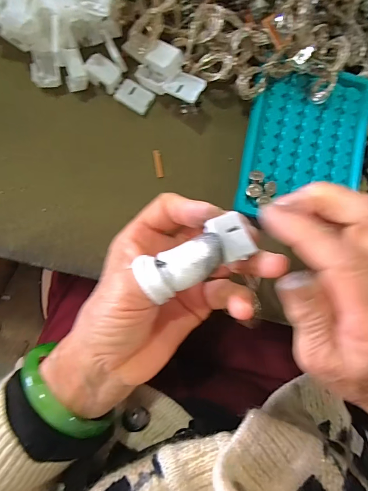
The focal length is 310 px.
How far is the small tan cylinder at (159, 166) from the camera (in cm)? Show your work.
Edge pixels: (156, 150), (160, 178)
Real size: about 2.3 cm
Size in the image = sqrt((160 - 156)^2 + (178 - 150)^2) = 28 px
Distance = focal length * real size / size in the image = 310 * 2.3 / 28 = 25.5 cm
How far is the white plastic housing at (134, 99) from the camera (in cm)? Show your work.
Edge pixels: (118, 87), (150, 107)
Real size: about 3.0 cm
Size in the image = sqrt((150 - 118)^2 + (107 - 87)^2) = 38 px
Distance = focal length * real size / size in the image = 310 * 3.0 / 38 = 24.5 cm
